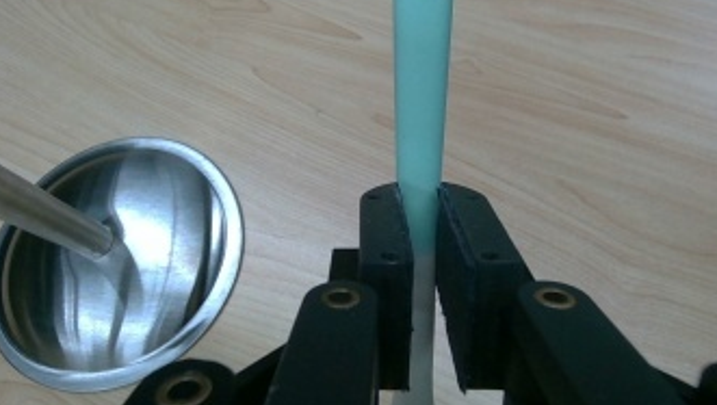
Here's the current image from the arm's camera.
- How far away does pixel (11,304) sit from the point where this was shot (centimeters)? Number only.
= 26.3
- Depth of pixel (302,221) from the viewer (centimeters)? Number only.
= 26.9
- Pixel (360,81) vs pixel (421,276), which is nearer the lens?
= pixel (421,276)
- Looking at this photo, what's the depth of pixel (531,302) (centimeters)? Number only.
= 6.9
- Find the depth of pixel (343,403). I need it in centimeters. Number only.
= 5.2
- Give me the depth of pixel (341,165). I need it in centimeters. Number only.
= 28.0
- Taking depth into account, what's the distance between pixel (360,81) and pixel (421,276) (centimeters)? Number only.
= 21.2
